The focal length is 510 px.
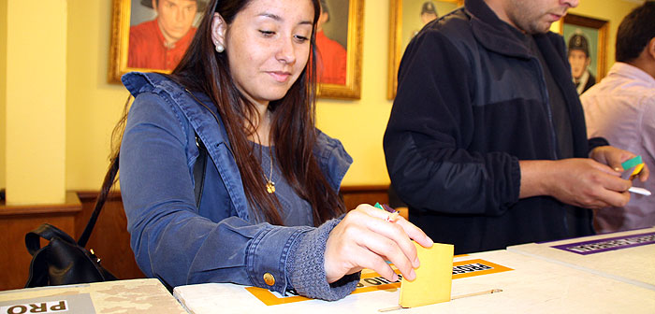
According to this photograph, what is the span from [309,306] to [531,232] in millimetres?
1047

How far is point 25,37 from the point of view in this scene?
96.0 inches

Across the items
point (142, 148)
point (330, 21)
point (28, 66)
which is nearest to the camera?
point (142, 148)

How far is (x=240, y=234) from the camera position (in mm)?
874

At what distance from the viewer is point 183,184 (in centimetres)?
103

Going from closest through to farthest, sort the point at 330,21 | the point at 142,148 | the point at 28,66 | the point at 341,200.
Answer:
1. the point at 142,148
2. the point at 341,200
3. the point at 28,66
4. the point at 330,21

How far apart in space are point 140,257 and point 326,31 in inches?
105

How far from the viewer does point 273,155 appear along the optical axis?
1425 millimetres

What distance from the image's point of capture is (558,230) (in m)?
1.62

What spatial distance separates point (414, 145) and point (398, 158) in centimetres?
6

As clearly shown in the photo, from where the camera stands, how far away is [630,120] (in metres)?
2.01

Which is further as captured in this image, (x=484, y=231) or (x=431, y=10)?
(x=431, y=10)

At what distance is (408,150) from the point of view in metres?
1.47

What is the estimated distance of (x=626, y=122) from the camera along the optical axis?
202 cm

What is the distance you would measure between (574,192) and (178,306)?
115 centimetres

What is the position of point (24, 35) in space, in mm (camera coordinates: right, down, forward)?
(-1439, -580, 2432)

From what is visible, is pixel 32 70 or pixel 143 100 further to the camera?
pixel 32 70

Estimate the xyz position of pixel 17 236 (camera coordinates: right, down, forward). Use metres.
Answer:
(-1.46, 0.38, 2.41)

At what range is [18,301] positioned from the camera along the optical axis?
2.30 ft

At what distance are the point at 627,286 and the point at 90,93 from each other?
108 inches

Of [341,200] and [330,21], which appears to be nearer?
[341,200]

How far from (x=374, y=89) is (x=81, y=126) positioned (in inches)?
76.4

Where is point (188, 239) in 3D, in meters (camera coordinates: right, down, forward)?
(-0.25, 0.15, 0.90)
